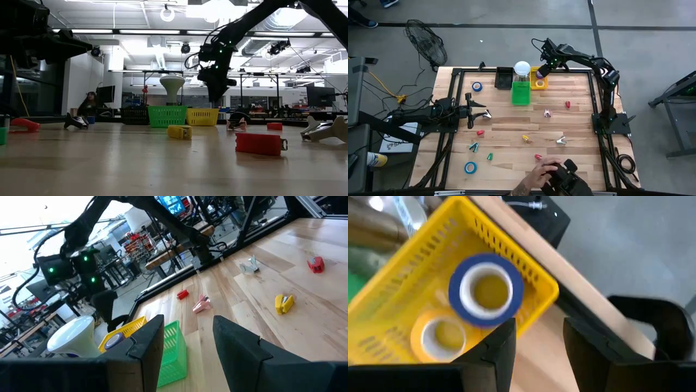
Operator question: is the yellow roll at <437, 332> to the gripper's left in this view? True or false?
True.

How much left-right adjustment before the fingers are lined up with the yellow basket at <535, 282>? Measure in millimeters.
Left 3 mm.

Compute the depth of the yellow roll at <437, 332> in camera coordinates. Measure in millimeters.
186 mm.

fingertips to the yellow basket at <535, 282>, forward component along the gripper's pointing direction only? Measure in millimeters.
48 mm.

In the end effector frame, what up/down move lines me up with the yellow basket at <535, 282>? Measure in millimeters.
Up 12 mm.

